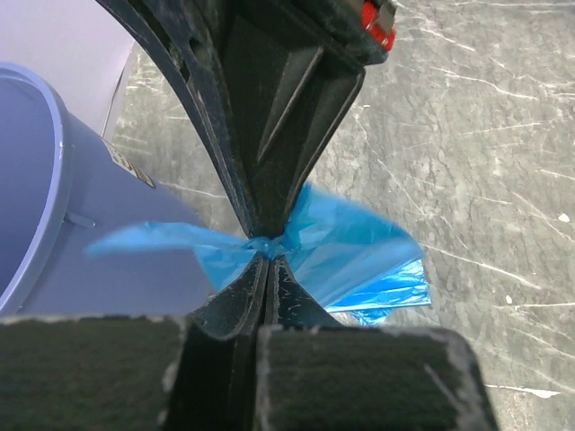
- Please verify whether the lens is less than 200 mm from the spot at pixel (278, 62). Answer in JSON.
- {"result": true}
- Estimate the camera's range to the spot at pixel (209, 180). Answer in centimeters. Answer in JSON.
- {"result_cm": 51.4}
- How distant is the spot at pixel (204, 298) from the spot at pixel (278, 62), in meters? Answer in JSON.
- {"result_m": 0.344}
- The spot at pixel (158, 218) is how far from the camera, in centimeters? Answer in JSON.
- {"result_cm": 32.2}
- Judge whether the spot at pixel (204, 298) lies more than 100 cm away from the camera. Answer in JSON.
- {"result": false}
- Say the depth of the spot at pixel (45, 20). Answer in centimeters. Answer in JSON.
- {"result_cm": 52.3}
